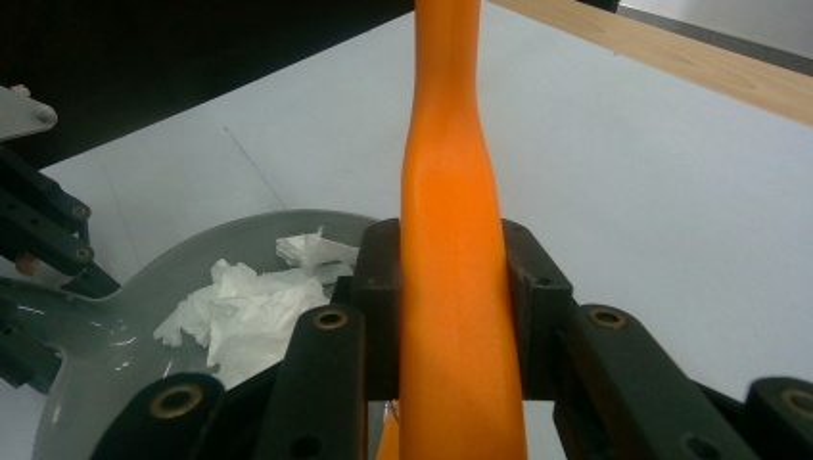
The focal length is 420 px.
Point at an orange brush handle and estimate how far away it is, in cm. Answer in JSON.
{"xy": [461, 393], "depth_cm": 7.2}
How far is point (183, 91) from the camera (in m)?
0.420
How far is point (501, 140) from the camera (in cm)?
29.0
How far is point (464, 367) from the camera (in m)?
0.074
